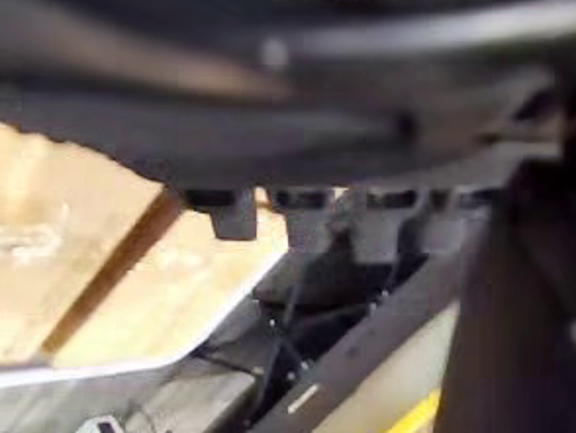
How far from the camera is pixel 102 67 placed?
0.057 m

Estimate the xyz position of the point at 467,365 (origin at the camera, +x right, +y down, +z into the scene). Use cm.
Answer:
(2.0, 1.6, 6.2)

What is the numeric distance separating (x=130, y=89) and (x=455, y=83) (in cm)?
3.0

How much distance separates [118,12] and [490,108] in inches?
1.34

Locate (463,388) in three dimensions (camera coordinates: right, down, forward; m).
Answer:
(0.020, 0.019, 0.062)

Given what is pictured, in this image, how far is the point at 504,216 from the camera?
5.8 cm

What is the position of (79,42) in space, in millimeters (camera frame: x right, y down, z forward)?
(-18, -15, 56)

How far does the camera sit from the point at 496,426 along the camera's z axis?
0.056m

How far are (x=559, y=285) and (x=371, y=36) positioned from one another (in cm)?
2.7

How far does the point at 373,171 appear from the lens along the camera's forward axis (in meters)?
0.068

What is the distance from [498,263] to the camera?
0.190 ft

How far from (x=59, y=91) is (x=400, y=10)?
0.032 m

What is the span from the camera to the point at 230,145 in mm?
66

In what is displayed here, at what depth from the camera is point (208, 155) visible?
2.68 inches

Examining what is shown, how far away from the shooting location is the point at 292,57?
0.179 feet

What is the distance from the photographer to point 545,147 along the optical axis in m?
0.059
